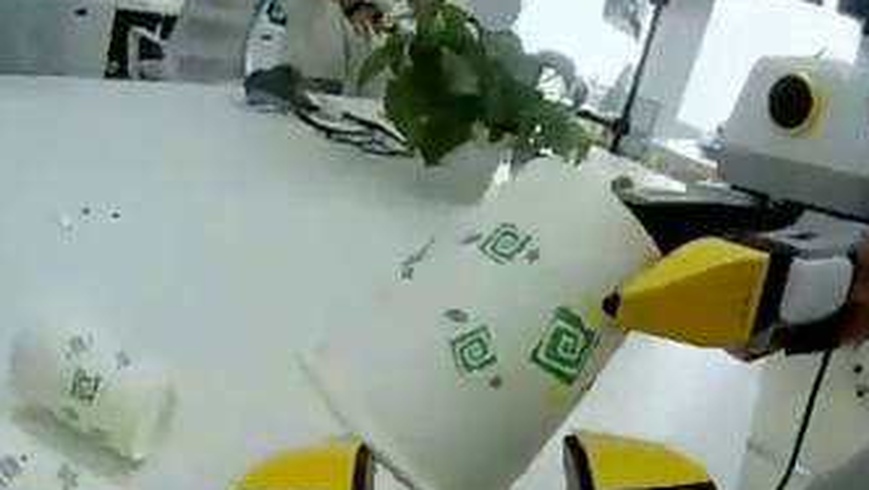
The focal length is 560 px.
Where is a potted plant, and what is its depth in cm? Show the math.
Location: (475, 100)
Endpoints: (368, 60), (575, 161)
Size in the image = √((575 − 368)² + (161 − 60)²) = 230 px
Actual size ≈ 37.1 cm
Depth = focal length × actual size / size in the image = 560 × 37.1 / 230 = 90.3 cm
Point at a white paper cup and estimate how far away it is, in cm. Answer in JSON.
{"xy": [74, 370], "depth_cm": 22.5}
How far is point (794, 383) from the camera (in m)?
2.482
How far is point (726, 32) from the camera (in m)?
5.226
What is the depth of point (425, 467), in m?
0.116
